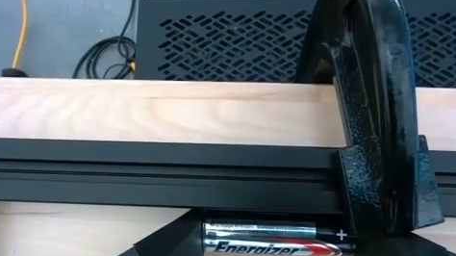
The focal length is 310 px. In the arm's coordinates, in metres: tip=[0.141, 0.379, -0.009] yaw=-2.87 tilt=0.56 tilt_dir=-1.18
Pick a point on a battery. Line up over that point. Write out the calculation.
Battery: pixel (274, 240)
Going straight down, the gripper lands at: (281, 226)
Gap right in the picture ~ -0.002 m
Gap up in the picture ~ -0.005 m
Picture right, in the arm's axes = (cos(yaw), sin(yaw)) = (cos(-2.87), sin(-2.87)) = (-0.963, -0.268)
Picture up, in the arm's axes = (-sin(yaw), cos(yaw)) = (0.268, -0.963)
Move = gap right * picture right + gap up * picture up = -0.002 * (-0.963, -0.268) + (-0.005) * (0.268, -0.963) = (0.001, 0.005) m
Target = tip + move = (0.141, 0.379) + (0.001, 0.005) = (0.142, 0.384) m
Length of the move = sqrt(0.001**2 + 0.005**2) = 0.005 m
Already lined up (within 0.02 m)? 0.005 < 0.02, so yes
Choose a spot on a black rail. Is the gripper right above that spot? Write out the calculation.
Black rail: pixel (136, 174)
Going straight down, the gripper lands at: (281, 226)
Gap right in the picture ~ -0.039 m
Gap up in the picture ~ 0.013 m
Picture right, in the arm's axes = (cos(yaw), sin(yaw)) = (cos(-2.87), sin(-2.87)) = (-0.963, -0.268)
Picture up, in the arm's axes = (-sin(yaw), cos(yaw)) = (0.268, -0.963)
Move = gap right * picture right + gap up * picture up = -0.039 * (-0.963, -0.268) + 0.013 * (0.268, -0.963) = (0.041, -0.002) m
Target = tip + move = (0.141, 0.379) + (0.041, -0.002) = (0.182, 0.377) m
Length of the move = sqrt(0.041**2 + (-0.002)**2) = 0.041 m
Lined up (within 0.02 m)? 0.041 >= 0.02, so no
